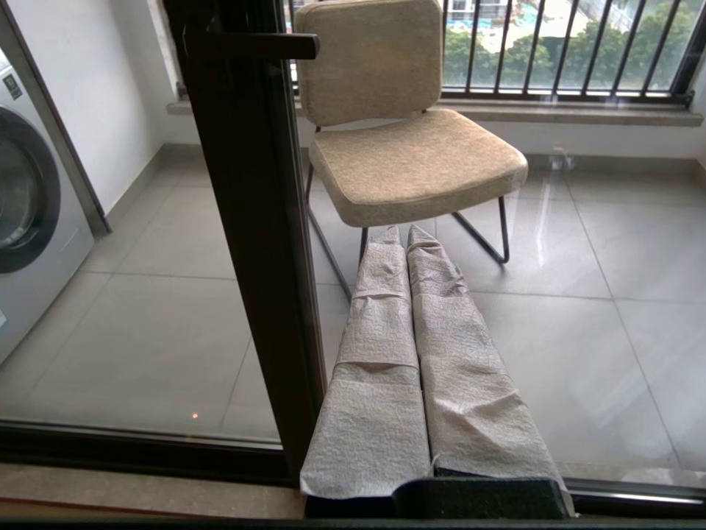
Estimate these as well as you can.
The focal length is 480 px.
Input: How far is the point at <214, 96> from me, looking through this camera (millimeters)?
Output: about 502 millimeters
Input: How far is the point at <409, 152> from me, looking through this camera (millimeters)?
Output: about 1551 millimeters
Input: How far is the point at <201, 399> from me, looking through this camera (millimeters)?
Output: about 1335 millimeters
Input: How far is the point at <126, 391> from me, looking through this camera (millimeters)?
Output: about 1393 millimeters
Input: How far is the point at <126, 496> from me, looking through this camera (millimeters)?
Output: about 1134 millimeters
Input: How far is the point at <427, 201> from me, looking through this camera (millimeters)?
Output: about 1370 millimeters
